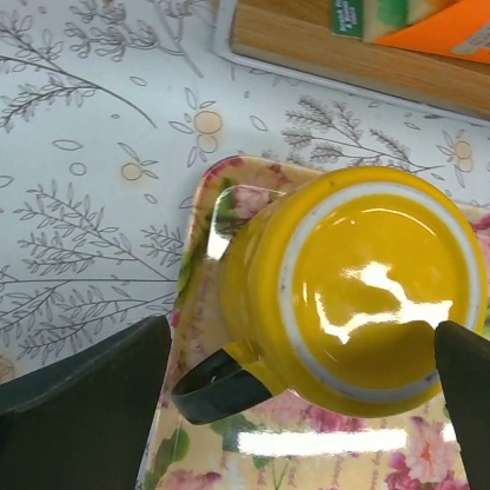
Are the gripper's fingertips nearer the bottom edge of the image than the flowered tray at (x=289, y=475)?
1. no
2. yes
1. no
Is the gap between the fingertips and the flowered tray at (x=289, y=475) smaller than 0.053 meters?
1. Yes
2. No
2. No
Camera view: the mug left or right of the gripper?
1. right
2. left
1. right
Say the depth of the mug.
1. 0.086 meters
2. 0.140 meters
2. 0.140 meters
